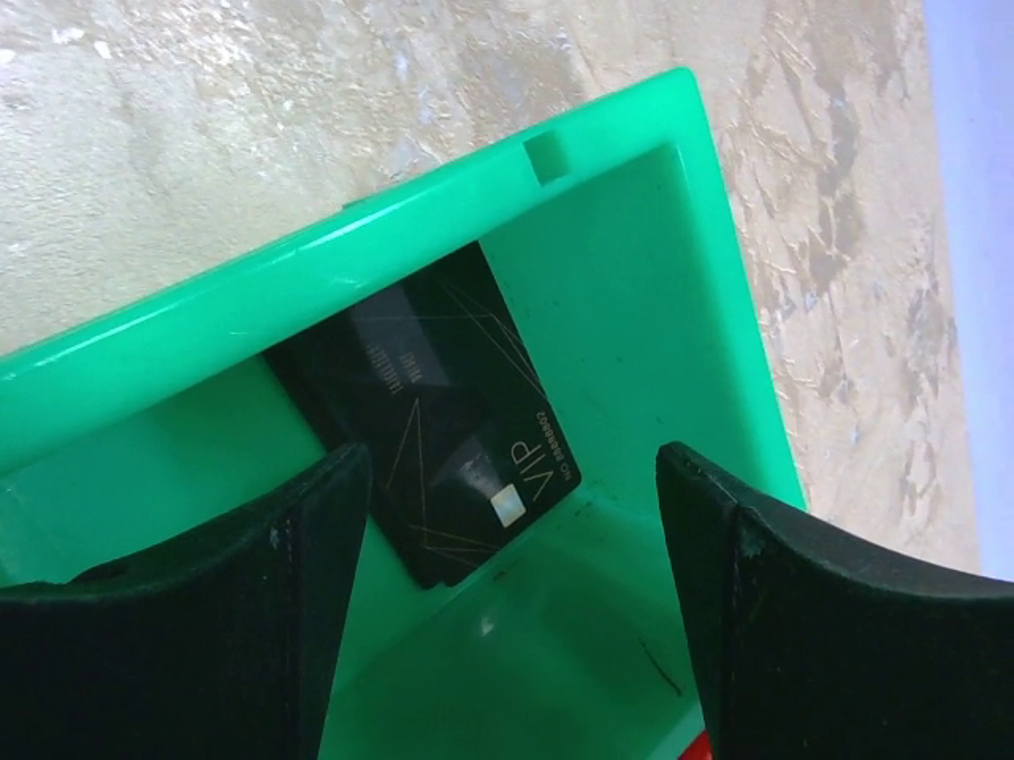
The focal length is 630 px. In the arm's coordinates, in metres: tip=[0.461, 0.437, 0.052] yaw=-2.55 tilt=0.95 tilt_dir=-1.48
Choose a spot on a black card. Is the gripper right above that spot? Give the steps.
Black card: at (420, 372)
Spot straight below the gripper: (463, 439)
Offset right in the image: about -0.012 m
Offset up in the image: about 0.019 m
Image right, in the arm's axes = (cos(yaw), sin(yaw)) = (cos(-2.55), sin(-2.55)) = (-0.830, -0.558)
Image up, in the arm's axes = (-sin(yaw), cos(yaw)) = (0.558, -0.830)
Move = offset right * image right + offset up * image up = -0.012 * (-0.830, -0.558) + 0.019 * (0.558, -0.830) = (0.021, -0.009) m
Target = tip + move = (0.461, 0.437) + (0.021, -0.009) = (0.482, 0.428) m
Length of the move = sqrt(0.021^2 + (-0.009)^2) = 0.023 m
Lined up (within 0.02 m)? 0.023 >= 0.02, so no
